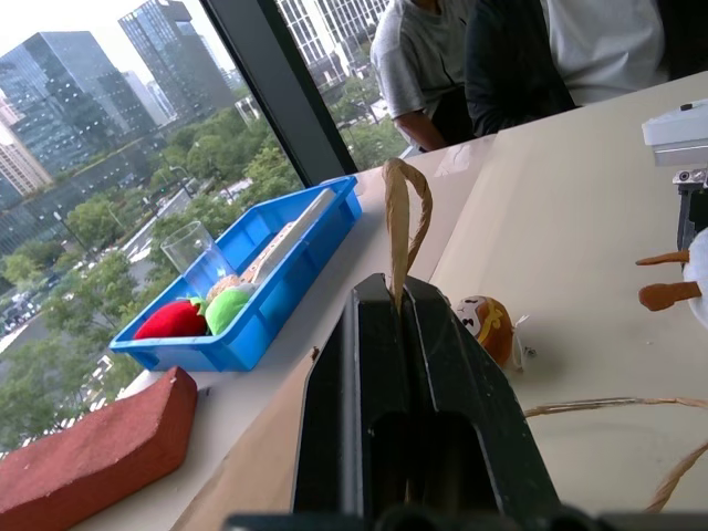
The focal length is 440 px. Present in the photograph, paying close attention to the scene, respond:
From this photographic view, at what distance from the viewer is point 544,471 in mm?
59

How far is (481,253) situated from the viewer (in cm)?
43.6

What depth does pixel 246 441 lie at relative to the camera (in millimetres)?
374

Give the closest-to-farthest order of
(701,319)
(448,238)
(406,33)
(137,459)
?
(701,319)
(137,459)
(448,238)
(406,33)

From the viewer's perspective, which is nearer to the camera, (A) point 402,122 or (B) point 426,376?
(B) point 426,376

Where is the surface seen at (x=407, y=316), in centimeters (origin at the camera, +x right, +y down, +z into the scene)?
(1.0, 0.8, 7.8)

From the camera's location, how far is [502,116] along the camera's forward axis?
0.89 m

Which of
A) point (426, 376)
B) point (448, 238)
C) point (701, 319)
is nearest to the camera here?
point (426, 376)

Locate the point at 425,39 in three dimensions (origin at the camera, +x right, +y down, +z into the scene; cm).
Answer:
(19.4, -60.5, 112.7)

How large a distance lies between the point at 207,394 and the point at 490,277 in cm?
31.4

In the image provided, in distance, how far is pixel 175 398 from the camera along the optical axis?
43.3cm

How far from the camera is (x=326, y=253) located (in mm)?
581

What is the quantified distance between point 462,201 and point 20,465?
0.56 meters

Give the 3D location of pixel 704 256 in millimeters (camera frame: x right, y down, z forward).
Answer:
(189, -9, 231)

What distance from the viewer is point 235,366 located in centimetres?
46.2

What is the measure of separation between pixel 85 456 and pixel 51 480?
1.26 inches

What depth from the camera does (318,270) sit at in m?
0.56

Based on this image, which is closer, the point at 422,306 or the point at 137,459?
the point at 422,306

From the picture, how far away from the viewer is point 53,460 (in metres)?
0.42

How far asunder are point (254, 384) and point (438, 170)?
432 mm

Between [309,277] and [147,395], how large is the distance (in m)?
0.22

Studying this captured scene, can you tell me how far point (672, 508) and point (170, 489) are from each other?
0.37m

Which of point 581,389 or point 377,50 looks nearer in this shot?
point 581,389
